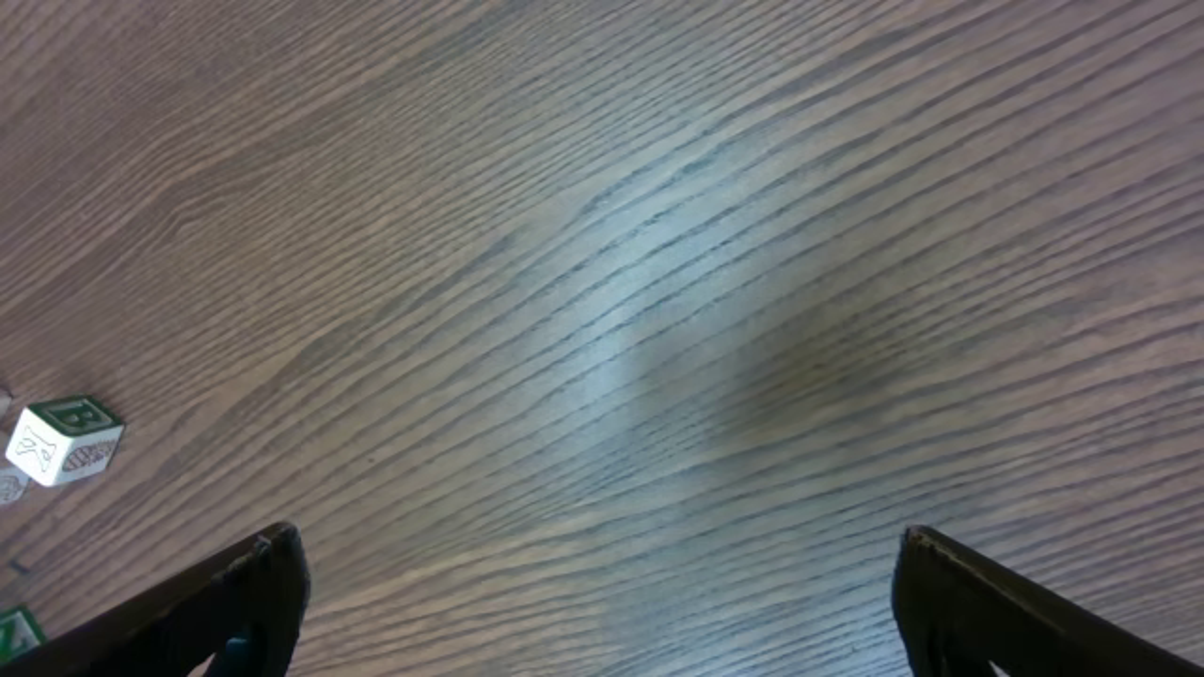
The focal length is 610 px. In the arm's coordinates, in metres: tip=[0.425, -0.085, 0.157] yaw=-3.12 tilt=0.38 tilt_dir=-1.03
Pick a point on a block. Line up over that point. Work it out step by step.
Block: at (68, 431)
Spot straight below the gripper: (673, 380)
Gap right in the image ~ -0.291 m
Gap up in the image ~ -0.035 m
Image right, in the arm's axes = (cos(yaw), sin(yaw)) = (cos(-3.12), sin(-3.12)) = (-1.000, -0.022)
Image up, in the arm's axes = (-sin(yaw), cos(yaw)) = (0.022, -1.000)
Move = gap right * image right + gap up * image up = -0.291 * (-1.000, -0.022) + (-0.035) * (0.022, -1.000) = (0.290, 0.041) m
Target = tip + move = (0.425, -0.085) + (0.290, 0.041) = (0.715, -0.044) m
Length of the move = sqrt(0.290**2 + 0.041**2) = 0.293 m
Already lined up (within 0.02 m)? 0.293 >= 0.02, so no
